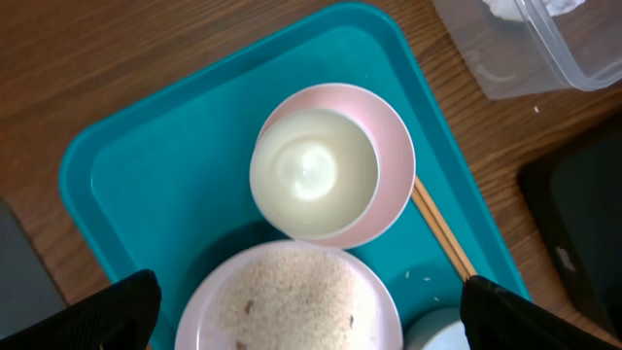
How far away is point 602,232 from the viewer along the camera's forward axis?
0.28 meters

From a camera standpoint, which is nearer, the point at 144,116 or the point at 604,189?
the point at 144,116

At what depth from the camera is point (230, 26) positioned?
266 mm

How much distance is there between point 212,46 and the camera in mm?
265

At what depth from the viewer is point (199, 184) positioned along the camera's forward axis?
26.5cm

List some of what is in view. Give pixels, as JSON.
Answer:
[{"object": "cup", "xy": [313, 173]}]

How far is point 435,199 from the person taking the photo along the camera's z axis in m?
0.29

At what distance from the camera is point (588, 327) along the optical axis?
316mm

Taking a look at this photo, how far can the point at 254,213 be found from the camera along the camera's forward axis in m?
0.27

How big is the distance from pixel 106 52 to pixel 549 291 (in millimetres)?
460

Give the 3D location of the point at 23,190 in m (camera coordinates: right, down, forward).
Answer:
(-0.232, 0.011, 0.252)

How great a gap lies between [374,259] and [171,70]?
0.24 metres

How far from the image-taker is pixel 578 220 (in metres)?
0.28

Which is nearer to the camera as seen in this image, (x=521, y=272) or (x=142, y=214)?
(x=142, y=214)

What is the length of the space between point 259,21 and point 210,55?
0.166 feet

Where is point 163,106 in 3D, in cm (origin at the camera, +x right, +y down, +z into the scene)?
(-12.0, -5.6, 25.4)

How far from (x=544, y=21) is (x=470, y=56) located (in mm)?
90
